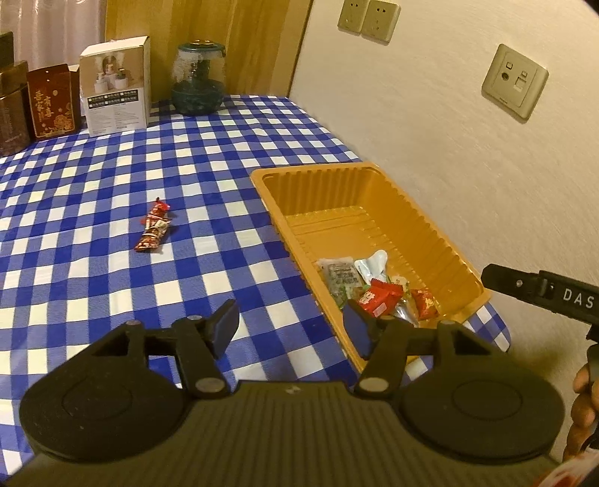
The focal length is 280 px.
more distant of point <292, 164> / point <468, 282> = point <292, 164>
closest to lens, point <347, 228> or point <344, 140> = point <347, 228>
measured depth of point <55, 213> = 305 mm
